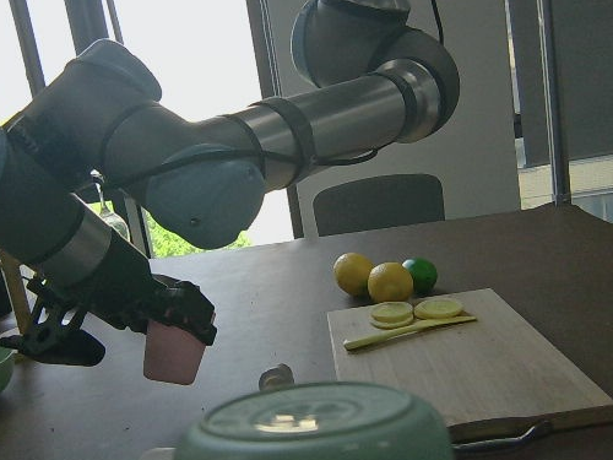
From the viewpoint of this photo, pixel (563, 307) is 0.774 meters away.
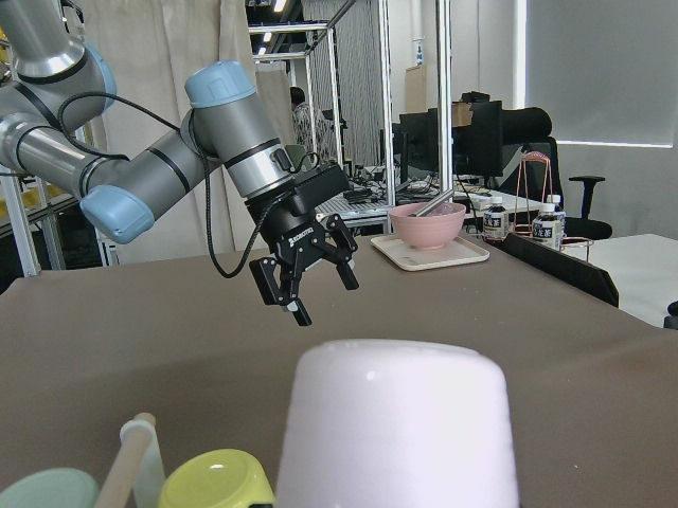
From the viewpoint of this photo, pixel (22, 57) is 0.623 meters away.
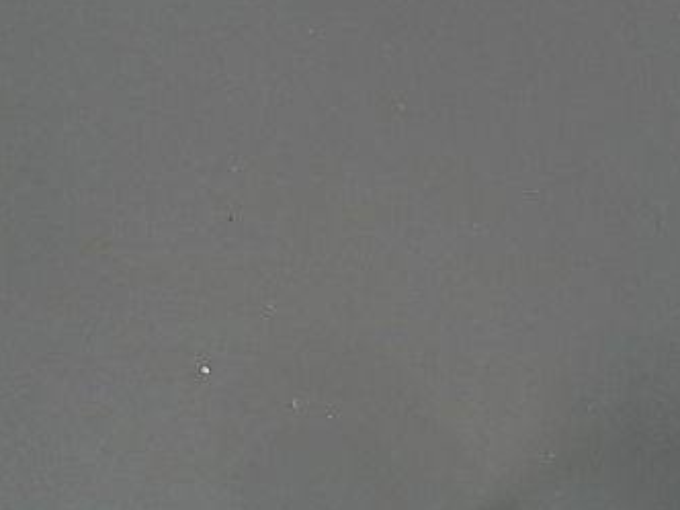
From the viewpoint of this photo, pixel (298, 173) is 0.381 meters away.
